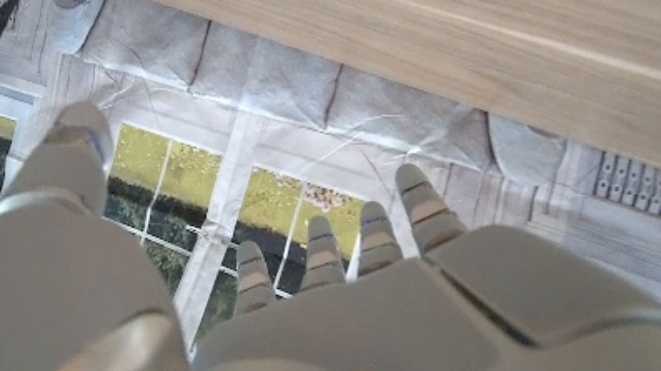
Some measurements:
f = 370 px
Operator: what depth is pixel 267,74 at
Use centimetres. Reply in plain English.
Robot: Pixel 267,74 sits 47.1 centimetres from the camera.
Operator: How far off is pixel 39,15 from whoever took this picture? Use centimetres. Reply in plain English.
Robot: The estimated depth of pixel 39,15 from the camera is 49.0 centimetres.
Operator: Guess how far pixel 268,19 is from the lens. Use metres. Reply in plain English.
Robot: Pixel 268,19 sits 0.409 metres from the camera.
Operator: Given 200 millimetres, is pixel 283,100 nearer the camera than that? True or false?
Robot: false
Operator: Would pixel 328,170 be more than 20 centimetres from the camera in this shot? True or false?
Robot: true
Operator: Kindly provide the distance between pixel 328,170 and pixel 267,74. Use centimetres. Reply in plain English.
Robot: The segment joining pixel 328,170 and pixel 267,74 has a length of 14.0 centimetres.
